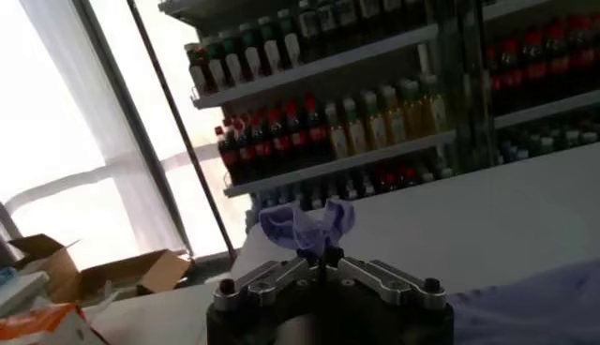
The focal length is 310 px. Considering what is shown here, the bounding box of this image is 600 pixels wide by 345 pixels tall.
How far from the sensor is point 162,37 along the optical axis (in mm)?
1606

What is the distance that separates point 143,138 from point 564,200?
1.941 meters

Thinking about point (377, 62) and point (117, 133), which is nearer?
point (377, 62)

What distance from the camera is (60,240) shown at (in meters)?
2.150

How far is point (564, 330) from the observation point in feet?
0.904

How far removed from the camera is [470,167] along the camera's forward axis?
105.7cm

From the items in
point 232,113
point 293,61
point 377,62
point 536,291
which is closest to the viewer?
point 536,291

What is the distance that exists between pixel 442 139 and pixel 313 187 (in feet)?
1.802

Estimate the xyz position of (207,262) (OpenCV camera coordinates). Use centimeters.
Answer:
(-64.8, 60.0, 216.7)

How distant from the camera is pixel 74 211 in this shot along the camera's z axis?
2059mm

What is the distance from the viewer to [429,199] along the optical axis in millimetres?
555

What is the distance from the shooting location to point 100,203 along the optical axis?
2.028 metres

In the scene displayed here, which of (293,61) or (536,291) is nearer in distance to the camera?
(536,291)

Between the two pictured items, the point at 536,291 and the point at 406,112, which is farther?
the point at 406,112

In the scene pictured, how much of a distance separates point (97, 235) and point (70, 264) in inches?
8.93

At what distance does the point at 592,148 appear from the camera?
1.792 ft

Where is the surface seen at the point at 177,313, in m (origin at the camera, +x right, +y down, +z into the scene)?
(-0.185, 0.206, 0.465)

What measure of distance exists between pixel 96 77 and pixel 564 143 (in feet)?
7.321

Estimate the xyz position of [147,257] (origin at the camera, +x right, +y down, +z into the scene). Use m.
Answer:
(-1.021, 0.535, 2.062)

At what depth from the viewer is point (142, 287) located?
5.876 feet

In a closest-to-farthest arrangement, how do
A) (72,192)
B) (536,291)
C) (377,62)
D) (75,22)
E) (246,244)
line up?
(536,291), (246,244), (377,62), (75,22), (72,192)

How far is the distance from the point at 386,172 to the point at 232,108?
2.546 feet

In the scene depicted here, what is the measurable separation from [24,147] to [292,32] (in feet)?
6.334
